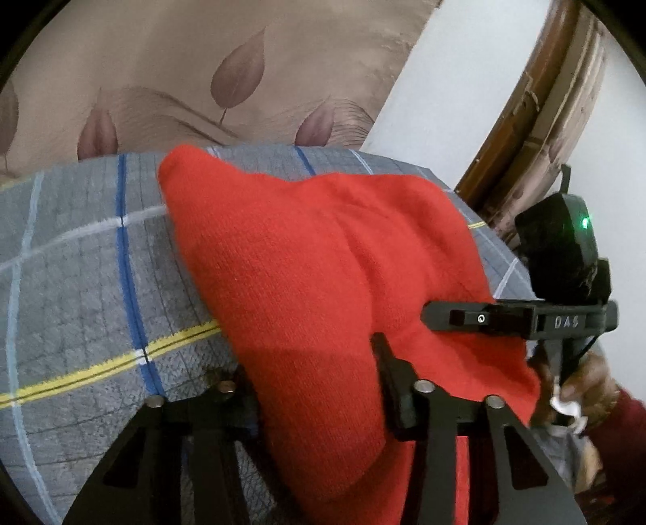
Prompt: Which object lies further away from the lens, the spot at column 307, row 275 or the spot at pixel column 516, row 166?
Response: The farther one is the spot at pixel column 516, row 166.

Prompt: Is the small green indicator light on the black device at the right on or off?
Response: On

Prompt: What's the camera's distance to the spot at pixel column 435, row 334?
Response: 0.149 meters from the camera.

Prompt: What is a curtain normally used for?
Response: It is used to cover a window and block light or give privacy.

Prompt: Could you estimate how far the spot at column 222, row 73 is from the camera?
Response: About 0.170 meters from the camera.

Prompt: I'd like to know which is nearer the camera: the spot at pixel column 256, row 344 or the spot at pixel column 191, row 315.
Response: It looks like the spot at pixel column 256, row 344 is nearer.

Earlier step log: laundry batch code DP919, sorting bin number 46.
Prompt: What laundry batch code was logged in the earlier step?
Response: The laundry batch code logged was DP919.

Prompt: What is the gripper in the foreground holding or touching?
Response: A red piece of fabric

